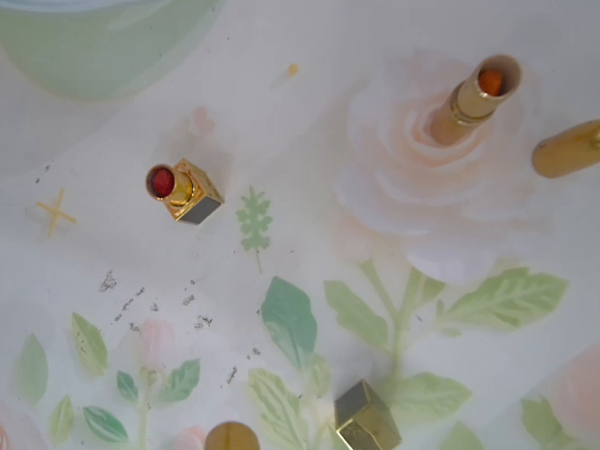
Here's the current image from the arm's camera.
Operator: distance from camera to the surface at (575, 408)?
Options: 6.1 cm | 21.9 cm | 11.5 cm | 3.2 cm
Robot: 21.9 cm
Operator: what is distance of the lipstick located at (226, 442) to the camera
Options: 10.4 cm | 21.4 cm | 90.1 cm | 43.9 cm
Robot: 10.4 cm
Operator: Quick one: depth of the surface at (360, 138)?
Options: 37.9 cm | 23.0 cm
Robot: 23.0 cm
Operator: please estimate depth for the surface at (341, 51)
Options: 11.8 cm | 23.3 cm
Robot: 23.3 cm
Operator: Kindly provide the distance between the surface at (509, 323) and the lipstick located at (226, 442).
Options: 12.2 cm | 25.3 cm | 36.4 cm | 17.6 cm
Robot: 17.6 cm
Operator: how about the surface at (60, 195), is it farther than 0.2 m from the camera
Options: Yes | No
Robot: Yes
